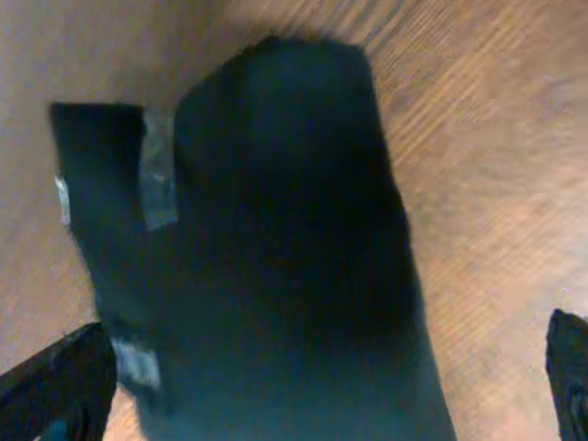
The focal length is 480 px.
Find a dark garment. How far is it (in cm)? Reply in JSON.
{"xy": [263, 292], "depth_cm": 15.0}
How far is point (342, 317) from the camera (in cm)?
15.2
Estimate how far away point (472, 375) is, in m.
0.17
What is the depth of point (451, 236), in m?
0.17
